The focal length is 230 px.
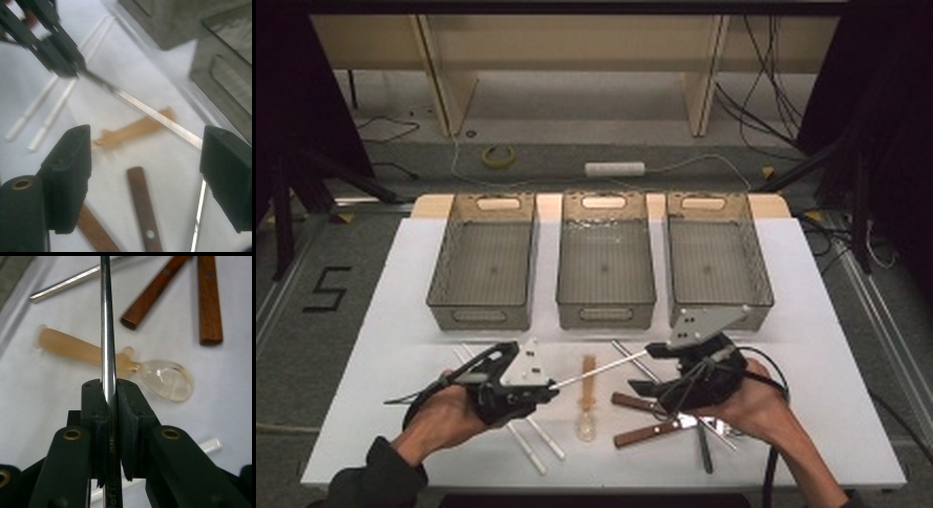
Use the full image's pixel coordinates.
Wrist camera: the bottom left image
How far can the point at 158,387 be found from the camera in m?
0.172

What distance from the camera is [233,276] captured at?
0.707 feet

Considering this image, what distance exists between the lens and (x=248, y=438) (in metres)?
0.166

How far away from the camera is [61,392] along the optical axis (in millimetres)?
176

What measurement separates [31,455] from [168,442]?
125 millimetres

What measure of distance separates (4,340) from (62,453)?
0.171 m

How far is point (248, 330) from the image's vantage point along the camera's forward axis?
0.642 ft

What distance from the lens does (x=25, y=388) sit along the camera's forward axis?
176 millimetres

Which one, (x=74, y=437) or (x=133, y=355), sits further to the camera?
(x=133, y=355)

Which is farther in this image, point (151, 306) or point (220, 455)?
point (151, 306)

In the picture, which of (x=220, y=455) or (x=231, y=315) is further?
(x=231, y=315)

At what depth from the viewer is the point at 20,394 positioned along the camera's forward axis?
174 mm

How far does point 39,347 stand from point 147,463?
15.1cm

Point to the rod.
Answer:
(107,323)

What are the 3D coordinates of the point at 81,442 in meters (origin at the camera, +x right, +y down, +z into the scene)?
(-0.013, 0.018, 0.067)

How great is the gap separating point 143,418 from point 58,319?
0.515 ft

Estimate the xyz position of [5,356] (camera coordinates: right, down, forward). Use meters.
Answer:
(-0.106, -0.023, 0.187)

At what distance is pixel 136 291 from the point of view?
0.211m
